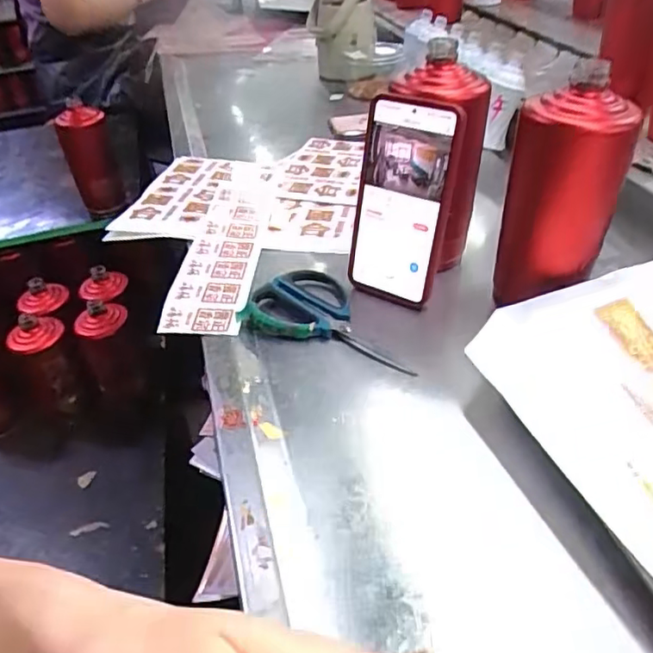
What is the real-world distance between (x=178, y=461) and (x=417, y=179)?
66.1 cm

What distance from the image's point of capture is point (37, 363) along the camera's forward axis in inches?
36.05

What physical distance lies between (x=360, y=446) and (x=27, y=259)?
0.967 meters

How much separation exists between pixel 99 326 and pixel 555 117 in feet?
2.325

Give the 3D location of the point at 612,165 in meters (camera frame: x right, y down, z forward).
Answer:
(0.212, -0.119, 0.439)

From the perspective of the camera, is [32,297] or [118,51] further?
[118,51]

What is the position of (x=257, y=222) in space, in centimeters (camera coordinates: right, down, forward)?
(-7.7, -11.5, 65.8)

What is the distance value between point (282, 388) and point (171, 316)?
0.127 m

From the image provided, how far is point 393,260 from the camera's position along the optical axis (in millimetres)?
520

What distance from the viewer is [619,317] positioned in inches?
17.84

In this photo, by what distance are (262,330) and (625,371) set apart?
0.284 meters

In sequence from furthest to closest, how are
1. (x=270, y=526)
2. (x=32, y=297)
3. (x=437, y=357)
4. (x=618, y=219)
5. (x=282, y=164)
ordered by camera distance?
1. (x=32, y=297)
2. (x=282, y=164)
3. (x=618, y=219)
4. (x=437, y=357)
5. (x=270, y=526)

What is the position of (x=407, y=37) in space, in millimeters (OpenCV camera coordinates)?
(150, -531, 1089)

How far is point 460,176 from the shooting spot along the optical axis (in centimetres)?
50.1

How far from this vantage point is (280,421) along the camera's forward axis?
1.399 feet

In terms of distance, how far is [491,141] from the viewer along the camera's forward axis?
0.832m

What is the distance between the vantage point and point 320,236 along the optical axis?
64.3cm

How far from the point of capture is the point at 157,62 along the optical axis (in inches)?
48.10

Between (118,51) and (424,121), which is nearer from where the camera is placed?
(424,121)

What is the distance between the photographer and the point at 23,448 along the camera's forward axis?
3.171ft

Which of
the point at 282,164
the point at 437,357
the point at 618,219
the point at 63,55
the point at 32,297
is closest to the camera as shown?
the point at 437,357

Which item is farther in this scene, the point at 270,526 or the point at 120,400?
the point at 120,400

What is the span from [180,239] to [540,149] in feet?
1.210
